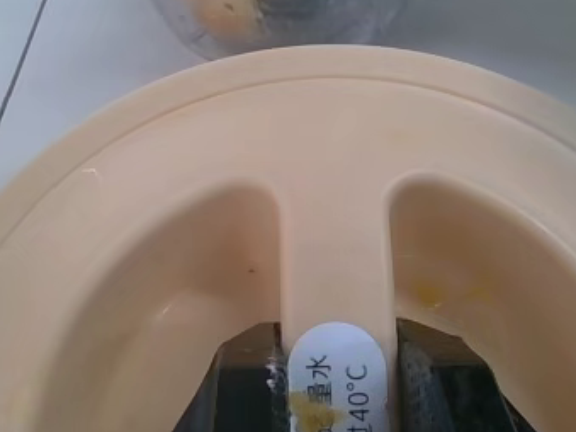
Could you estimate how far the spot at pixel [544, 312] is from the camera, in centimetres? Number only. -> 11.0
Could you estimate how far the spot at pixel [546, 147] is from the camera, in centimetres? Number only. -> 11.5
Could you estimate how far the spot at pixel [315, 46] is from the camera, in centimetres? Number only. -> 12.6
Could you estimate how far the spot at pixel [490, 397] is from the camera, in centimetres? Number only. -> 7.1
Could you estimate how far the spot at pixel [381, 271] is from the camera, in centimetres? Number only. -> 9.7
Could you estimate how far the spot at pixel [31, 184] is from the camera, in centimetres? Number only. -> 11.6
